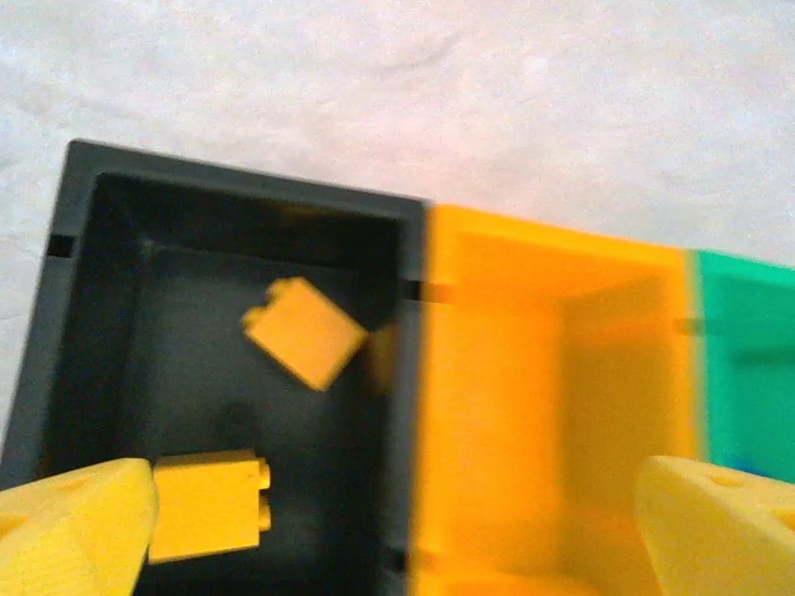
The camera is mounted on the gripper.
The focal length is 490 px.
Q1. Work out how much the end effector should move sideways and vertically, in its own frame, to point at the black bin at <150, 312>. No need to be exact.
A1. Go 0.11 meters left and 0.03 meters down.

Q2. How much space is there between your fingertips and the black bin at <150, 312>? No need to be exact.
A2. About 0.17 meters straight-line.

